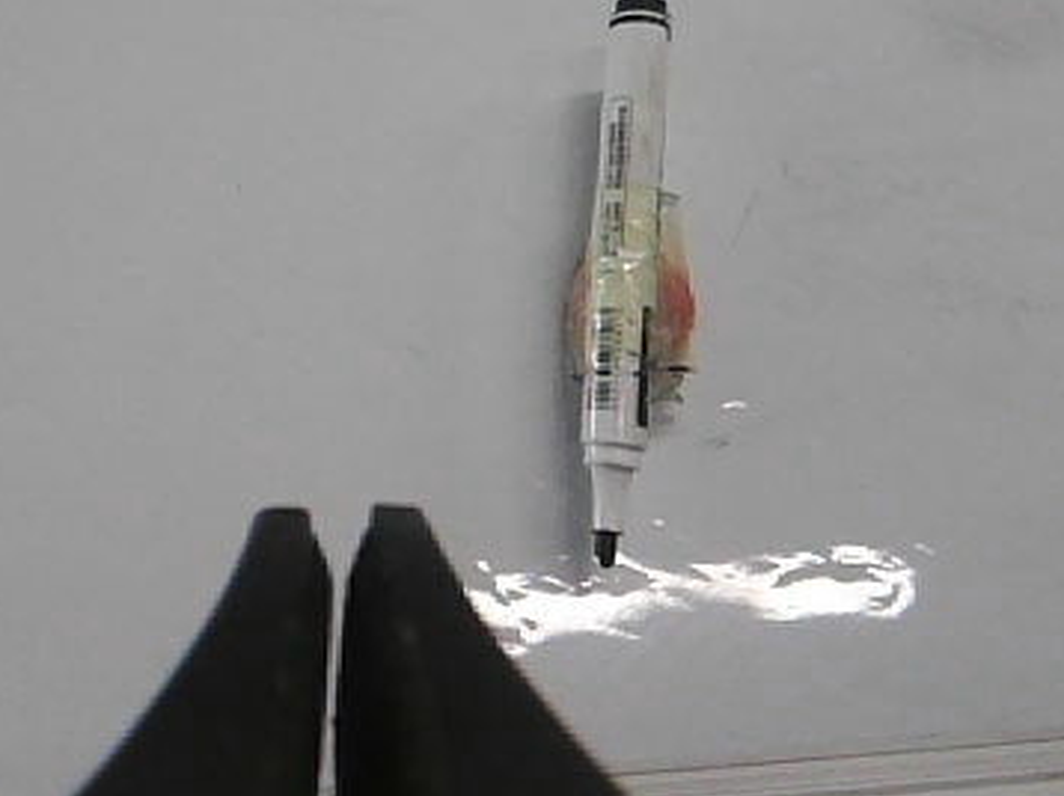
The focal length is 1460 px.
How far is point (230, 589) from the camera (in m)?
0.10
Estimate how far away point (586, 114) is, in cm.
37.7
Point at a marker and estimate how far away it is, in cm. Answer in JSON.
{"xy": [622, 239], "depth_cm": 34.1}
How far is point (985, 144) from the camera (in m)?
0.38
